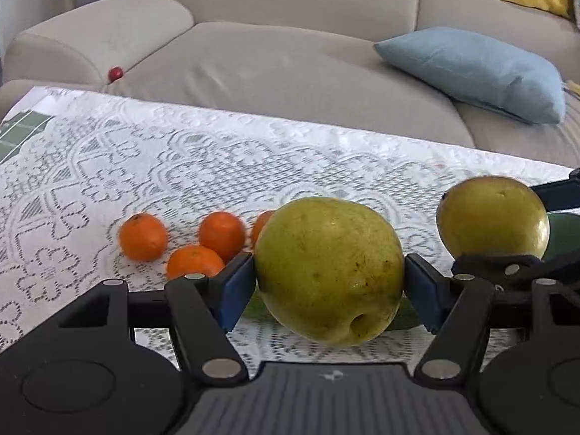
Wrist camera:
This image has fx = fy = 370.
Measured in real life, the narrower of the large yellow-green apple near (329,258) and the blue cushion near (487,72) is the large yellow-green apple.
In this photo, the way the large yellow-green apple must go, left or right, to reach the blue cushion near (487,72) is right.
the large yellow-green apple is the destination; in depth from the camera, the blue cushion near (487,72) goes closer
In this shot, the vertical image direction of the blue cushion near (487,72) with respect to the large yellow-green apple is up.
